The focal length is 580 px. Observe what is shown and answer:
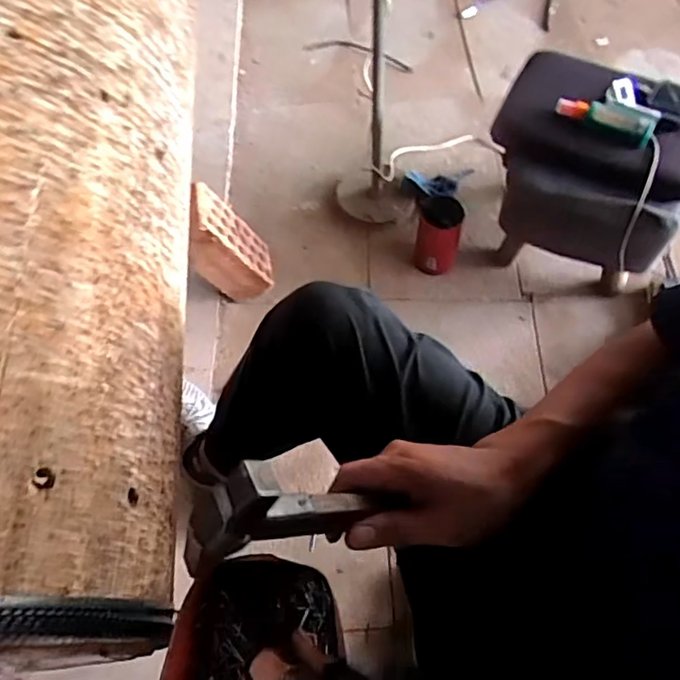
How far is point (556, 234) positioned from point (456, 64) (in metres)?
0.65

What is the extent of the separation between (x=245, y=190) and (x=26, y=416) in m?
0.96

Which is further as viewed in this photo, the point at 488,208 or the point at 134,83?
the point at 488,208

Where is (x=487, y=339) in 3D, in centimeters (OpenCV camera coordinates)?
(28.1, -0.1, 110.6)

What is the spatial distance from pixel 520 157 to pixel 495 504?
0.70 metres

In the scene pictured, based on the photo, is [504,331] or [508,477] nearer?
[508,477]

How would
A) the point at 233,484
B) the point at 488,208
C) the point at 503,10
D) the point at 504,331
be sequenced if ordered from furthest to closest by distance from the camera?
the point at 503,10 > the point at 488,208 > the point at 504,331 > the point at 233,484

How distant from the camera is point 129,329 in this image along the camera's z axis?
0.54 meters

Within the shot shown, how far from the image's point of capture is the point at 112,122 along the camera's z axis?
0.60 m

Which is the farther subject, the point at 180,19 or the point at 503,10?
the point at 503,10

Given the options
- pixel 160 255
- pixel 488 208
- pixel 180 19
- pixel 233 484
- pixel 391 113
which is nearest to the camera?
pixel 233 484

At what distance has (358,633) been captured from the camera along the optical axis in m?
0.86

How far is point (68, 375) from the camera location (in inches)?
17.90

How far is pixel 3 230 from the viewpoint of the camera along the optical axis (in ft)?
1.49

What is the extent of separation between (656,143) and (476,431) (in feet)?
2.18

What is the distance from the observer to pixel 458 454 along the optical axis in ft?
1.35

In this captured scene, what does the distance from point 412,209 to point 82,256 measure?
827 mm

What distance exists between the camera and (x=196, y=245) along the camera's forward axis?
98.2 centimetres

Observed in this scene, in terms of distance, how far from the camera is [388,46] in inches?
57.11

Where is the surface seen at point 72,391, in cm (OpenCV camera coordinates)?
(-20.9, 4.0, 45.3)

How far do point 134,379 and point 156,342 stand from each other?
64 mm

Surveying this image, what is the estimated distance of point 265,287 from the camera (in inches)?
43.82

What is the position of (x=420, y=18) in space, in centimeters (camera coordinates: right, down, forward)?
(21.2, -84.2, 152.3)
